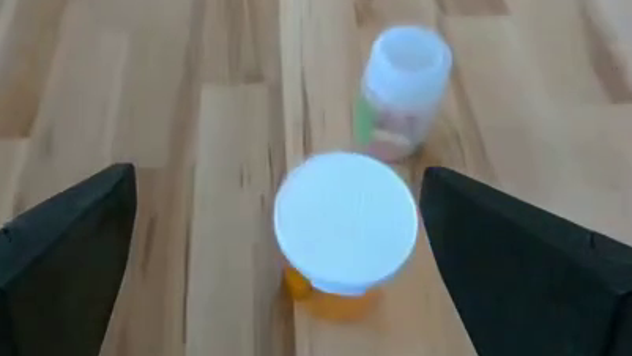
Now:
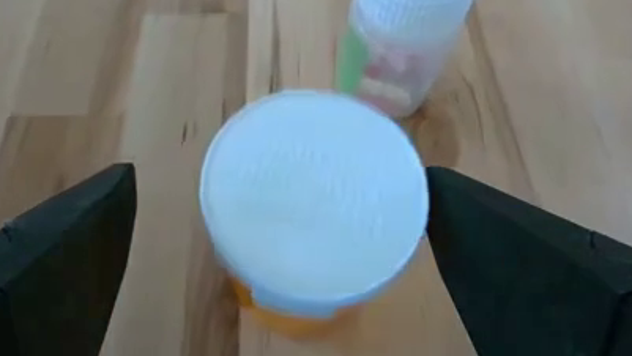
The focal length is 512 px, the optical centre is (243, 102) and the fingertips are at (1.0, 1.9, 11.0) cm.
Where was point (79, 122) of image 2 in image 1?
[161, 173]
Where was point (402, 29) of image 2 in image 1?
[400, 98]
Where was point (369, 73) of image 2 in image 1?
[378, 126]
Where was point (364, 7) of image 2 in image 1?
[370, 82]
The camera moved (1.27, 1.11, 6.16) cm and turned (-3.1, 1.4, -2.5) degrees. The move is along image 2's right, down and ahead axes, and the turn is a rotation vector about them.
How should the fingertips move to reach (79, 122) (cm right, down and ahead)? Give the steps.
In image 1: (161, 173)
Lens distortion: small
Corrected for the turn = (161, 173) rotated by (3.1, -1.4, 2.5) degrees = (146, 141)
Disparity in x = 146 − 79 = 67 px
Pixels from centre = 146 − 243 = -97 px
Depth = (focal length × move right − pixels from centre × move ahead) / disparity = (512 × 1.27 − (-97) × 6.16) / 67 = (650.24 − (-597.52)) / 67 = 1247.76 / 67 = 18.6 cm
Right of the camera = (x − centre x) × depth / focal length = (79 − 243) × 18.6 / 512 = -6.0 cm
Down from the camera = (y − centre y) × depth / focal length = (122 − 102) × 18.6 / 512 = 0.7 cm
From the fingertips = (right, down, depth) − fingertips = (-6.0, 0.7, 18.6) − (1.0, 1.9, 11.0) = (-7.0, -1.2, 7.6) cm
Between the fingers? no
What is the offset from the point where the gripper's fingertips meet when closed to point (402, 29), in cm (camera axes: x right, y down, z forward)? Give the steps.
In image 1: (400, 98)
Lens distortion: small
Corrected for the turn = (400, 98) rotated by (3.1, -1.4, 2.5) degrees = (387, 77)
Disparity in y = 77 − 29 = 48 px
Pixels from centre = 77 − 102 = -25 px
Depth = (focal length × move down − pixels from centre × move ahead) / disparity = (512 × 1.11 − (-25) × 6.16) / 48 = (568.32 − (-154)) / 48 = 722.32 / 48 = 15.0 cm
Right of the camera = (x − centre x) × depth / focal length = (402 − 243) × 15.0 / 512 = 4.7 cm
Down from the camera = (y − centre y) × depth / focal length = (29 − 102) × 15.0 / 512 = -2.1 cm
From the fingertips = (right, down, depth) − fingertips = (4.7, -2.1, 15.0) − (1.0, 1.9, 11.0) = (3.7, -4.0, 4.0) cm
Between the fingers? no
